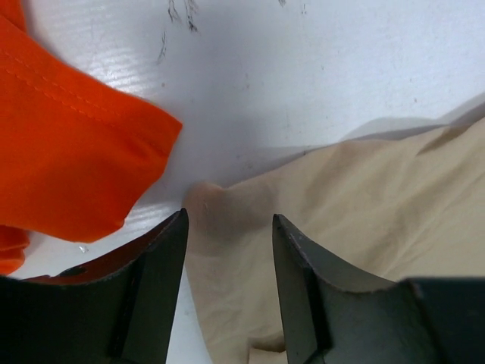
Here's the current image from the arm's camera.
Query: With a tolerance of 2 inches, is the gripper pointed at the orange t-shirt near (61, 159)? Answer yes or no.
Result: No
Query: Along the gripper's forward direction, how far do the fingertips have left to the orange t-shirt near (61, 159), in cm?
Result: 0.6
